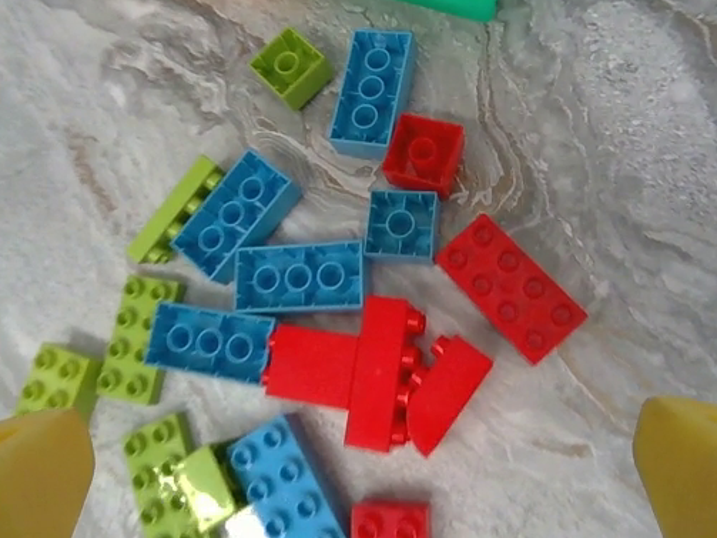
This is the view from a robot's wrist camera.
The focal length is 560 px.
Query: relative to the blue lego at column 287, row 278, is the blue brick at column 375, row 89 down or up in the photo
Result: up
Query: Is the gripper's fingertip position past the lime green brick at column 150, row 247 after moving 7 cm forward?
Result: no
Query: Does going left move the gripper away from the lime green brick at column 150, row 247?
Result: no
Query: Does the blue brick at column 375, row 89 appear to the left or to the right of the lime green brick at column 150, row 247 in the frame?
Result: right
